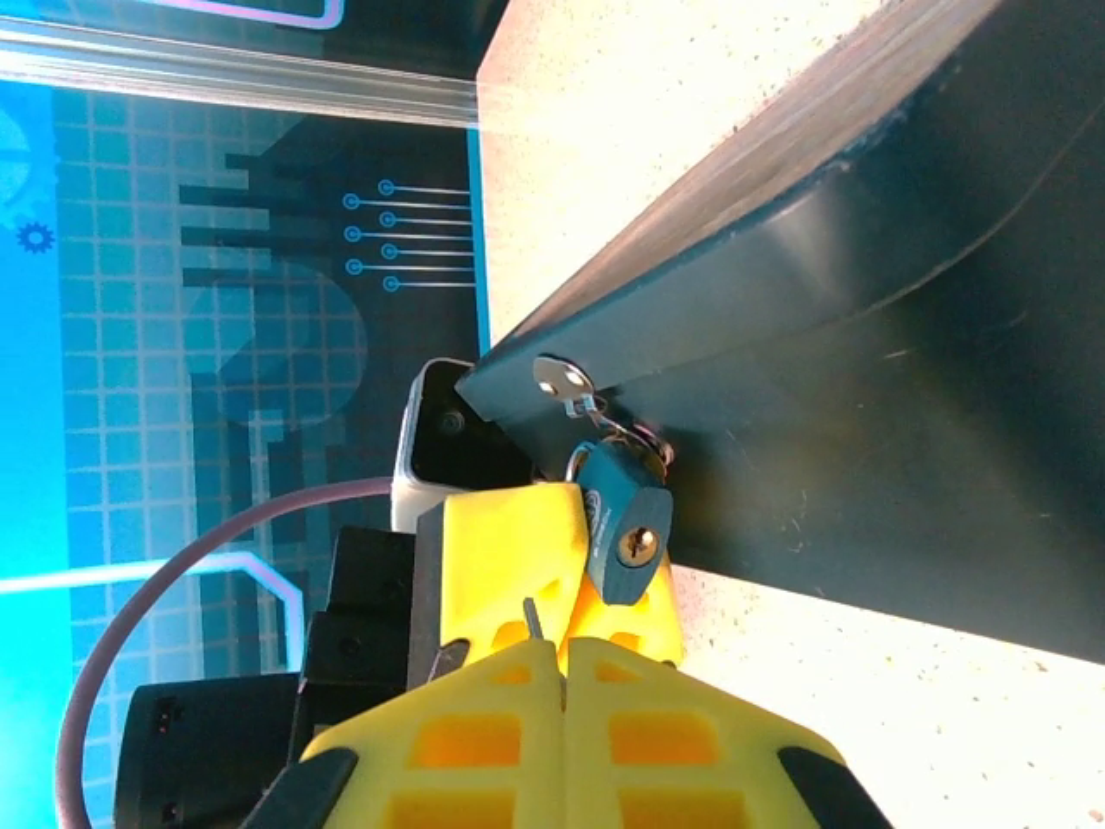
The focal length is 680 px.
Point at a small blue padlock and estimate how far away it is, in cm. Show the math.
Pixel: (627, 501)
Edges: (611, 441), (641, 597)
Span in the image = √((641 − 611)² + (597 − 441)²) = 159 px
Real span ≈ 3.1 cm
Depth = focal length × real span ÷ span in the image = 680 × 3.1 ÷ 159 = 13.3 cm
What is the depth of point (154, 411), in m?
0.668
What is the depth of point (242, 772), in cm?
21.2
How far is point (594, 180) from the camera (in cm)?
45.2
